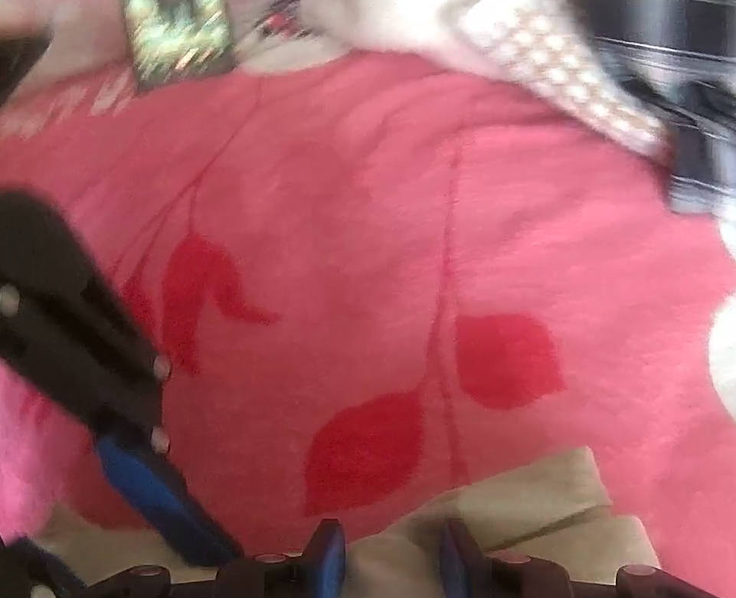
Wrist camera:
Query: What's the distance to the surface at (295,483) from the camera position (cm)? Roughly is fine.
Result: About 20 cm from the camera.
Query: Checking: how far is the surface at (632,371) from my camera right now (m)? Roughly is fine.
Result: Roughly 0.23 m from the viewpoint.
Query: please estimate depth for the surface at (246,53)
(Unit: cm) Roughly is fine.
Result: Around 40 cm.
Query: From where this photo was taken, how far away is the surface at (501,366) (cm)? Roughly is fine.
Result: That's 23 cm.
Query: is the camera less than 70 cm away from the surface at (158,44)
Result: Yes
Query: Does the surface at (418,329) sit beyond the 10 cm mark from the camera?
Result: Yes
